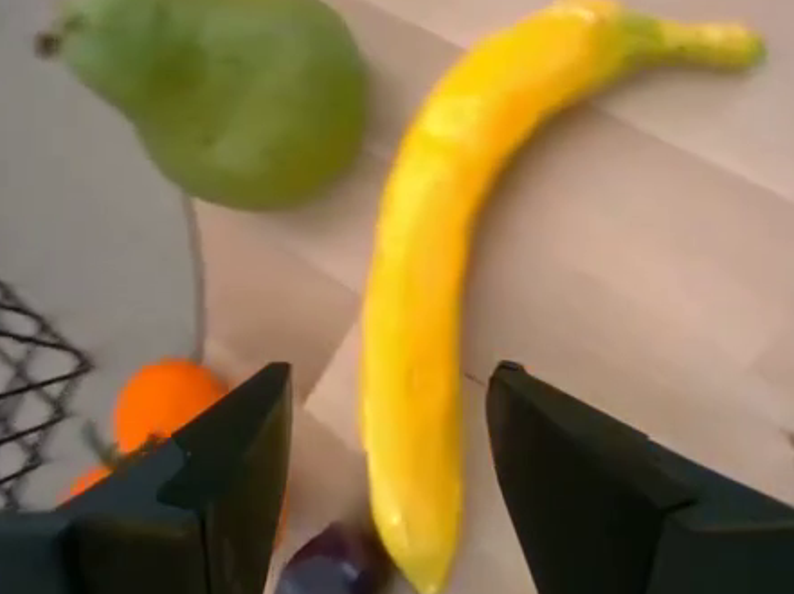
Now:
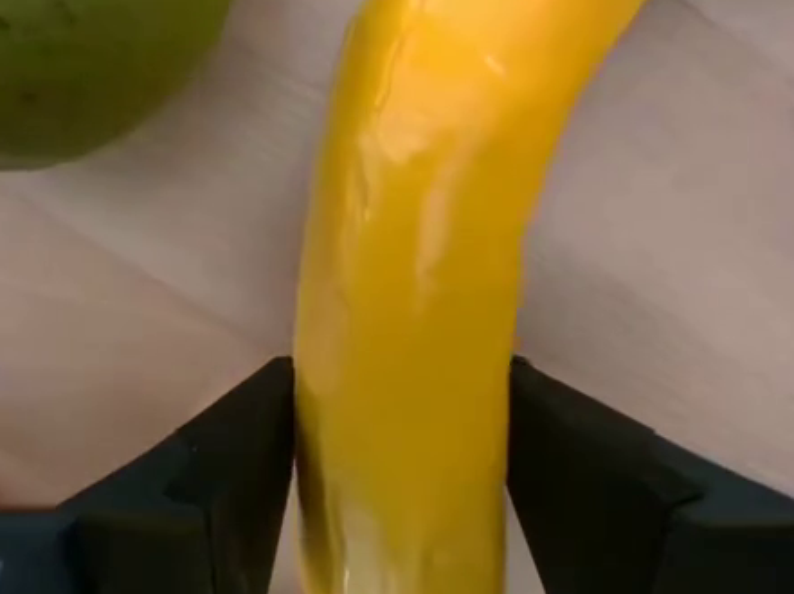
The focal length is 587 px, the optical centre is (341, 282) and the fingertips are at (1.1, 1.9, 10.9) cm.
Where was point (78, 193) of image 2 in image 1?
[298, 234]
